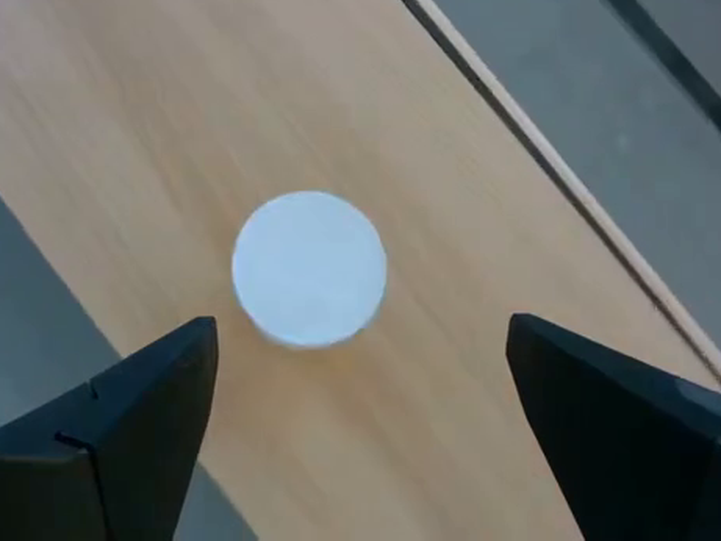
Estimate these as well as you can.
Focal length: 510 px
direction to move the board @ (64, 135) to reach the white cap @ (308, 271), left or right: right
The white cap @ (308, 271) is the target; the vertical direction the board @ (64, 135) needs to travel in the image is down.
